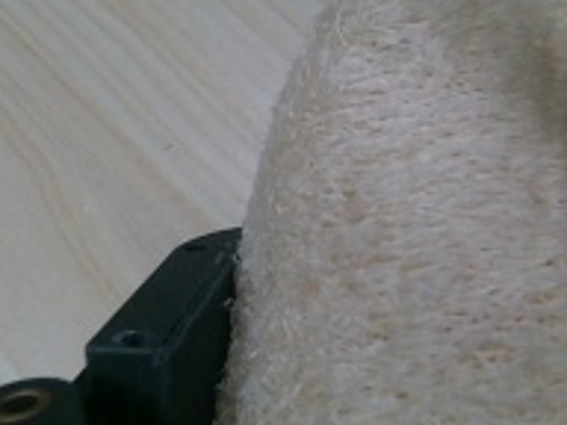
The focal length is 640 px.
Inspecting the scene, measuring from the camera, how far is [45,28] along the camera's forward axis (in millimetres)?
225

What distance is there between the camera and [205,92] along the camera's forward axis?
0.20 meters

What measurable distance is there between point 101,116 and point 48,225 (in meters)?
0.04

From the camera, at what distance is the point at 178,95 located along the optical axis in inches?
8.07

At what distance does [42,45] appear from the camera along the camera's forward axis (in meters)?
0.22

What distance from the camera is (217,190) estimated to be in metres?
0.19

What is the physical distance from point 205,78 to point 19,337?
0.09 metres

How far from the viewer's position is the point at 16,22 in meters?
0.23

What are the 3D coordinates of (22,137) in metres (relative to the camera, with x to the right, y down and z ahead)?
(-0.076, -0.022, 0.205)

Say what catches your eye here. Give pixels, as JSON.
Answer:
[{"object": "beige loofah sponge", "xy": [473, 270]}]

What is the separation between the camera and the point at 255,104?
0.655ft

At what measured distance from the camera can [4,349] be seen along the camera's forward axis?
17.5 centimetres

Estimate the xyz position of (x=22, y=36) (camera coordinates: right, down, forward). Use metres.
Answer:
(-0.083, -0.057, 0.224)
